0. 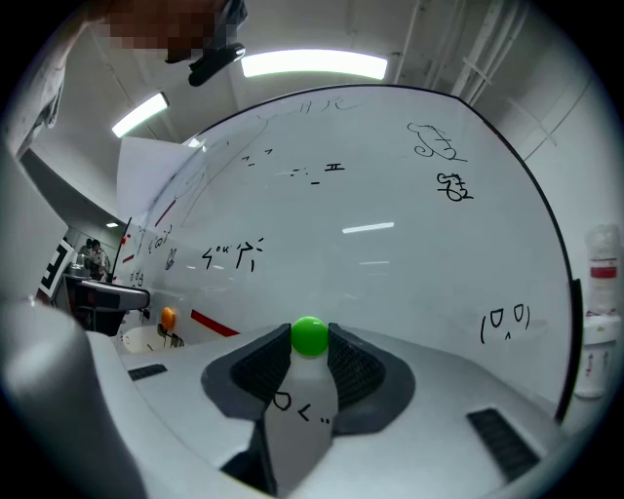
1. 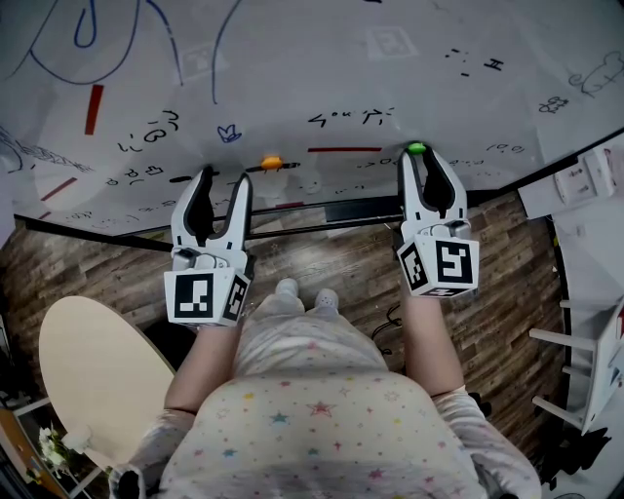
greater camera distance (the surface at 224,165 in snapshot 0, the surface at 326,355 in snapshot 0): surface at 224,165 in snapshot 0
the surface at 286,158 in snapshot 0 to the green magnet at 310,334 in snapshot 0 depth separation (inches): 3.5
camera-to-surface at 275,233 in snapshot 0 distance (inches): 6.0
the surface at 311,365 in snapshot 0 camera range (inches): 4.0
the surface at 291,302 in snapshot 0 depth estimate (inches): 4.9
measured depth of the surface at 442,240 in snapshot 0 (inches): 4.4
